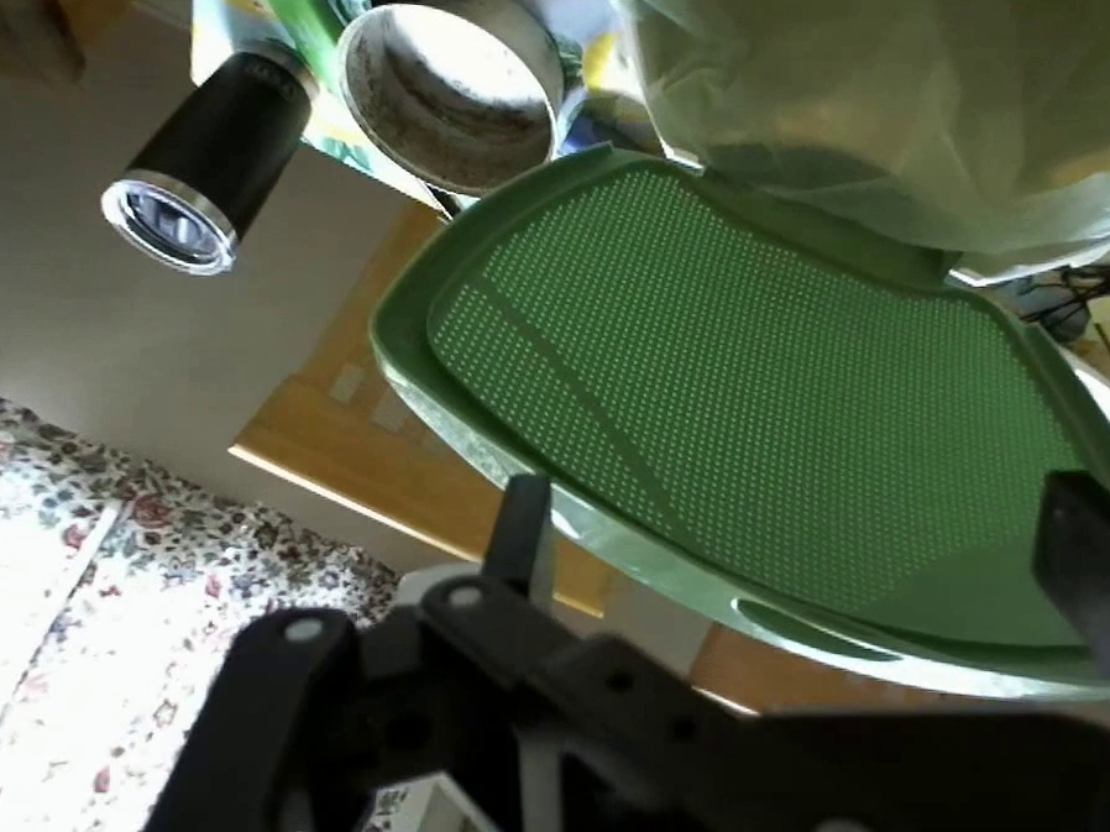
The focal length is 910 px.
(1) the black cylinder, width
(A) 8.6 centimetres (B) 4.8 centimetres (C) 2.7 centimetres
Solution: A
(2) For the black cylinder and the lid, whose distance to the camera is larger?
(A) the lid (B) the black cylinder
Solution: B
(3) Determine the length of the black cylinder.
(A) 30.8 centimetres (B) 17.8 centimetres
Solution: B
